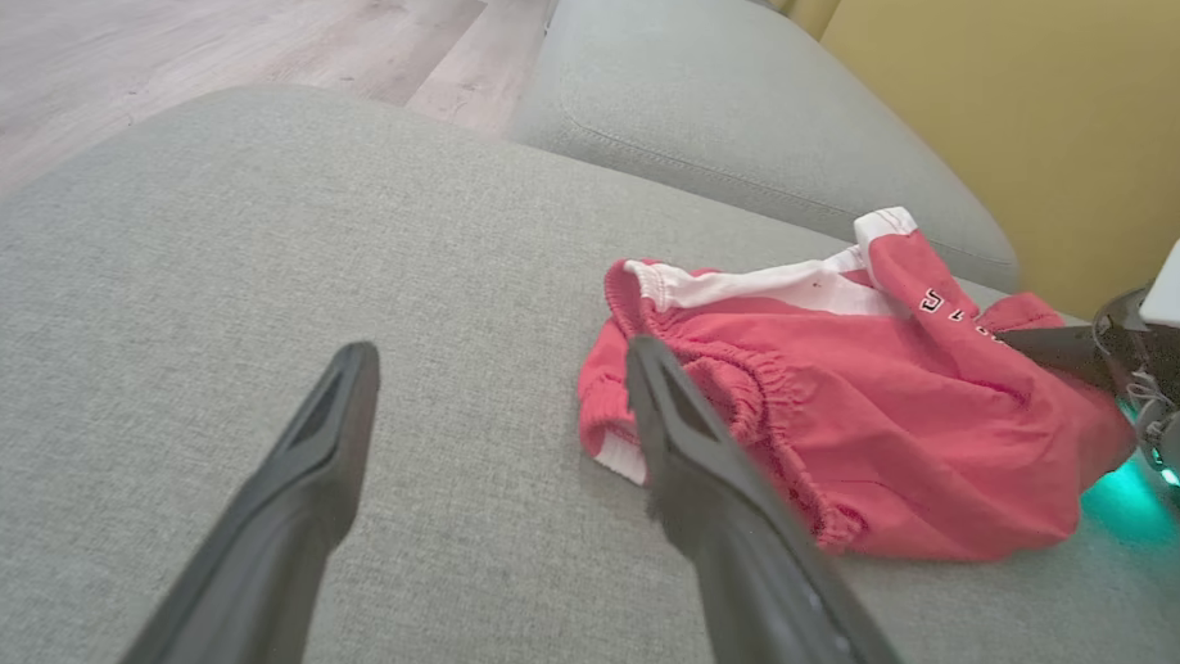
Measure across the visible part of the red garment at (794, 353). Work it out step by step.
Actual span ≈ 22.3 cm
Edge pixels: (605, 287), (1115, 467)
Span in pixels = √((1115 − 605)² + (467 − 287)²) = 541 px
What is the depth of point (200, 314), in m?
0.24
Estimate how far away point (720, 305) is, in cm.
27.8
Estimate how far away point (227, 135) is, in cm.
37.0
